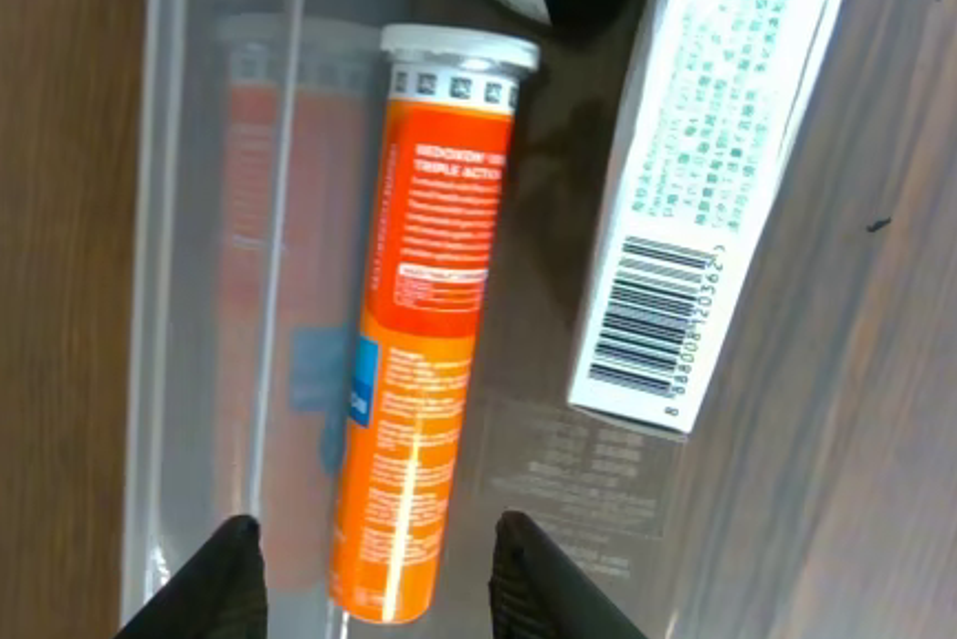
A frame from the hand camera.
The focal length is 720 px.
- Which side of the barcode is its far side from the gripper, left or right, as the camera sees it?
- right
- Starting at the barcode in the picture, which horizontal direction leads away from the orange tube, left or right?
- right
